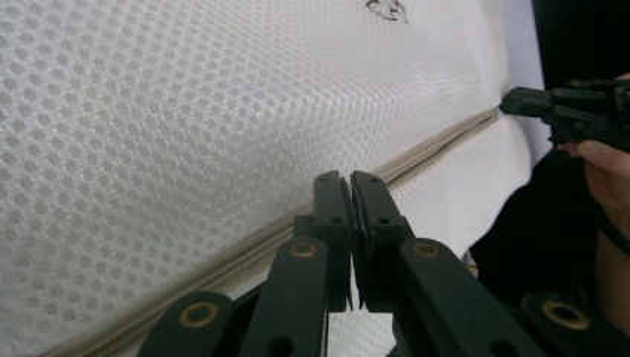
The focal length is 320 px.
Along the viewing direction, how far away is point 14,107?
about 85mm
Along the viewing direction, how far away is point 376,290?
about 77mm
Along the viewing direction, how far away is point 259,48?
about 137mm
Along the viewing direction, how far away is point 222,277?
about 98mm
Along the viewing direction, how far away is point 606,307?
about 399mm
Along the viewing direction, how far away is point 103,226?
about 79mm
